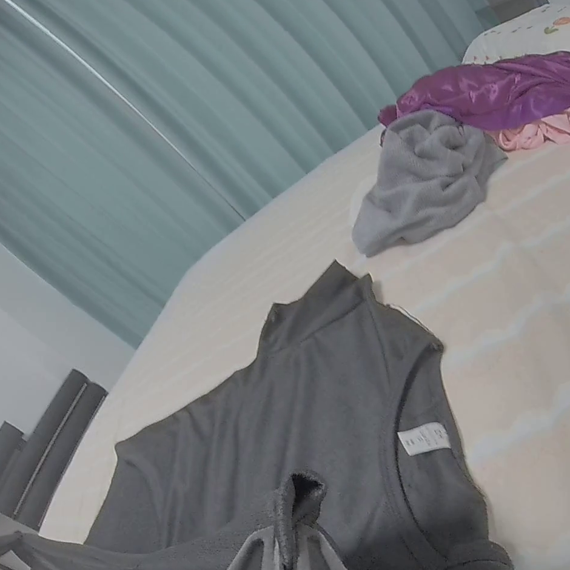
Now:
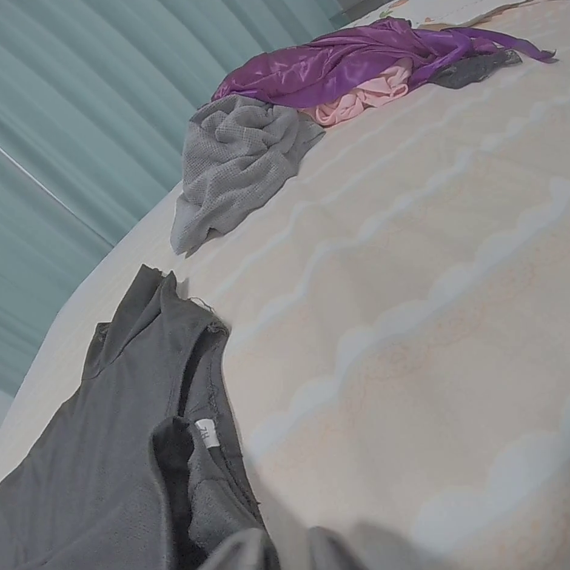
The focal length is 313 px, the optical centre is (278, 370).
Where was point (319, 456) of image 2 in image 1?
[535, 469]
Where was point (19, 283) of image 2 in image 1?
[147, 241]
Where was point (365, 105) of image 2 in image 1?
[546, 138]
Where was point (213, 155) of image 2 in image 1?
[412, 169]
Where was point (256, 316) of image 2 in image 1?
[471, 341]
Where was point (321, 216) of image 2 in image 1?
[527, 262]
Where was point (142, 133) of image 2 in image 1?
[283, 110]
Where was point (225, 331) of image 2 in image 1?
[441, 348]
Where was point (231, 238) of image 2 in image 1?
[424, 252]
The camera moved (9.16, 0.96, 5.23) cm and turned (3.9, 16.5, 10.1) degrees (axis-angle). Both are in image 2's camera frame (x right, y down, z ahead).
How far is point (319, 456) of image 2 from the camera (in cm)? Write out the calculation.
In image 1: (535, 469)
Lens distortion: too large to triangulate
Estimated depth ≈ 12.4 cm
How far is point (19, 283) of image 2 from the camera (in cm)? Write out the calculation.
In image 1: (147, 241)
Lens distortion: too large to triangulate
Estimated depth ≈ 153.5 cm
